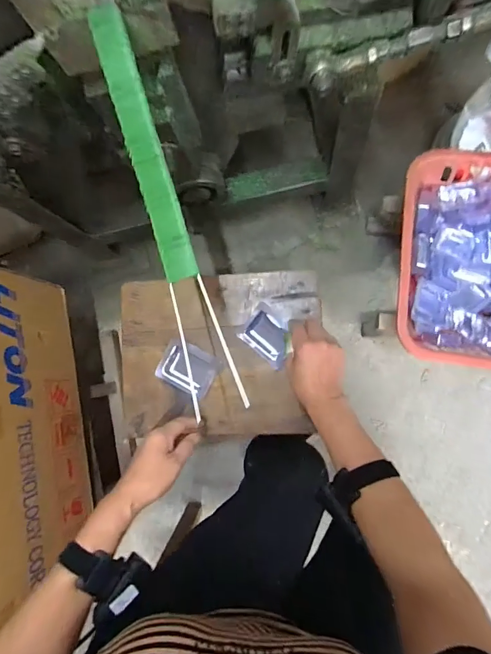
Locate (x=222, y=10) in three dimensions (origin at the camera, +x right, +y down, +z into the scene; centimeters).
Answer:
(-2.5, -34.4, 40.6)

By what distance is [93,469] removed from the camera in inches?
32.33

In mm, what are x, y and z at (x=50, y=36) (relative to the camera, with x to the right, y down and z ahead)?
(-219, -327, 420)

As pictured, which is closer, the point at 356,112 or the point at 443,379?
the point at 356,112

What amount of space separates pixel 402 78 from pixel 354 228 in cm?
41.9

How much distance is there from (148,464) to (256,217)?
78.8 centimetres

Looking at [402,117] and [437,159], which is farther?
[402,117]

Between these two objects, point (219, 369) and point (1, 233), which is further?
point (1, 233)

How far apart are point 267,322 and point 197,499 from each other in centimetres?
67.9

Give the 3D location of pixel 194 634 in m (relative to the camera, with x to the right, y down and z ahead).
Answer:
(-0.039, 0.233, 0.283)

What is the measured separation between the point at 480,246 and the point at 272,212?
523 mm

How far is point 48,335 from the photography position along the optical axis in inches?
29.35

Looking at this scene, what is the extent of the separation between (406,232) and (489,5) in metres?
0.31

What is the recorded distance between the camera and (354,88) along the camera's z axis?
0.60 meters

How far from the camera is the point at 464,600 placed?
0.33 meters

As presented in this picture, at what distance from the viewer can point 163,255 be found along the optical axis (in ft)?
1.30

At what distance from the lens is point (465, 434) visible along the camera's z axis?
3.248ft

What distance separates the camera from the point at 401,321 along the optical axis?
2.139ft

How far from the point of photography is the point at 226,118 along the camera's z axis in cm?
72.8

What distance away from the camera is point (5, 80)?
43.0 cm

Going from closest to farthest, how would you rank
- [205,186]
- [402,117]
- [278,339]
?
[278,339]
[205,186]
[402,117]

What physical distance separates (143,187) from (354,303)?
73.3 cm

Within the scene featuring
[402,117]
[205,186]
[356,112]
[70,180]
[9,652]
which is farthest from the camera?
[402,117]
